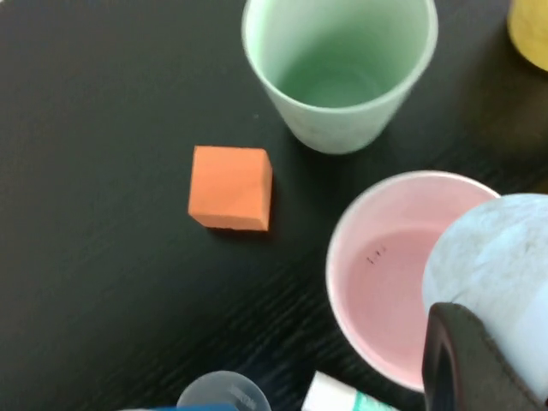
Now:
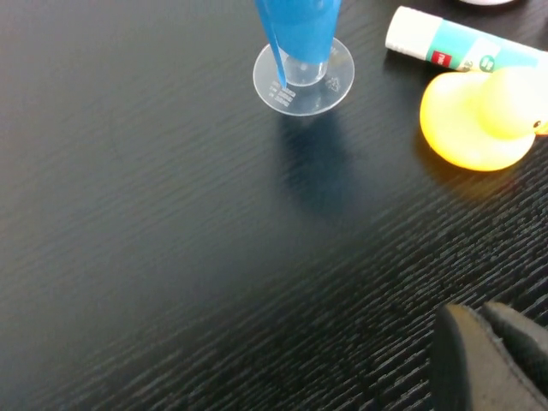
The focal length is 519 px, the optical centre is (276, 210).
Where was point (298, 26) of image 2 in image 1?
out of view
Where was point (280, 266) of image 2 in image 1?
out of view
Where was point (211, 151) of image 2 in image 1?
out of view
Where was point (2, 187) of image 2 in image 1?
out of view
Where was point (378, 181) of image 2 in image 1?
out of view
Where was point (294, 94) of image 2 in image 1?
out of view
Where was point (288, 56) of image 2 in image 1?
out of view
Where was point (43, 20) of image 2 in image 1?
out of view
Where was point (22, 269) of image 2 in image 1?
out of view
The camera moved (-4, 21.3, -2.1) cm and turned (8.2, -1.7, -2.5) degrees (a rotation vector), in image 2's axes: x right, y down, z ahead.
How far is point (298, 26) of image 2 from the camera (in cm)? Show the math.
In image 1: out of view, so can't triangulate
Estimated depth ≈ 21.3 cm
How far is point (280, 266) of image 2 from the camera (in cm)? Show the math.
In image 1: out of view, so can't triangulate
Estimated depth ≈ 22.8 cm
